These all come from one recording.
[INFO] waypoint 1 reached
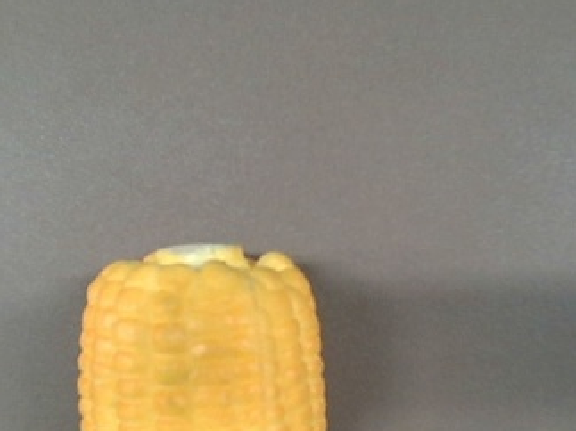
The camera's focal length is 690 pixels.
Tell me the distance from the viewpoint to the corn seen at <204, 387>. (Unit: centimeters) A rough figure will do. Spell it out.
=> Thirteen centimetres.
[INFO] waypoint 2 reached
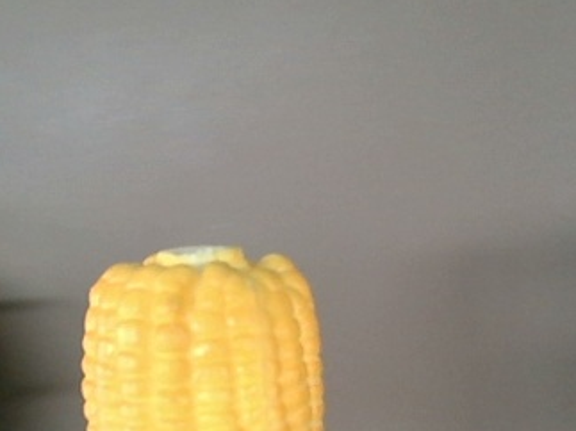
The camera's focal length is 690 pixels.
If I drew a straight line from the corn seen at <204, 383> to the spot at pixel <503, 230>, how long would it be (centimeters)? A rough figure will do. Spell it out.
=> Thirty-two centimetres.
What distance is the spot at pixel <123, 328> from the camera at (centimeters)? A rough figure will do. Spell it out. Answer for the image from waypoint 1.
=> Thirteen centimetres.
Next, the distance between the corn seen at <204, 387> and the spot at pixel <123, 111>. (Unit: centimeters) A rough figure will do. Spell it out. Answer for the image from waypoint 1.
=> Seven centimetres.
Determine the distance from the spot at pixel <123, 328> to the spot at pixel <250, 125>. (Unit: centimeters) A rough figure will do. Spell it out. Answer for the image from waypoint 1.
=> Six centimetres.
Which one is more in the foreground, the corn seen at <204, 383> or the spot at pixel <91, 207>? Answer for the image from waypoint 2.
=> The corn seen at <204, 383>.
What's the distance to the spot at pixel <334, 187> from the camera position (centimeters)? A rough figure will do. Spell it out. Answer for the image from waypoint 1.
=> Seventeen centimetres.
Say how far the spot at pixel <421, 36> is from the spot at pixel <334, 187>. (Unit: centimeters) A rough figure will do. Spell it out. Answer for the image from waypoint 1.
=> Four centimetres.
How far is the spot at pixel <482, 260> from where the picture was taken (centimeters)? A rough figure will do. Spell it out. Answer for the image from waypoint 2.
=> Forty-two centimetres.
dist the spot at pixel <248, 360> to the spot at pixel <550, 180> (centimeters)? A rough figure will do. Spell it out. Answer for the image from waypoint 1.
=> Nine centimetres.
